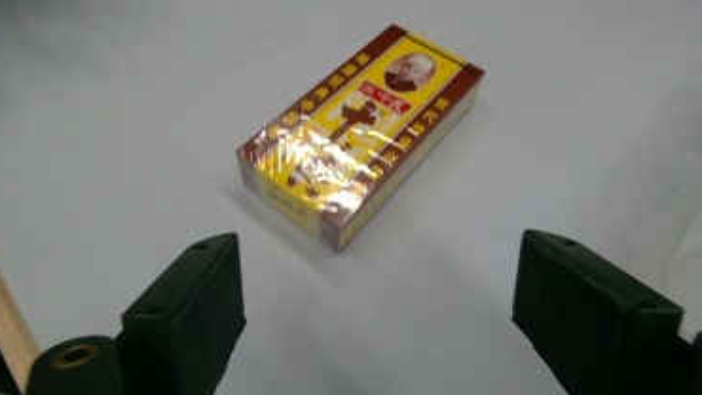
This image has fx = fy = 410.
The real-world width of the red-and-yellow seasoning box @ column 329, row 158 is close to 6.0 cm.
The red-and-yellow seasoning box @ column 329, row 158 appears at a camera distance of 17.5 cm.
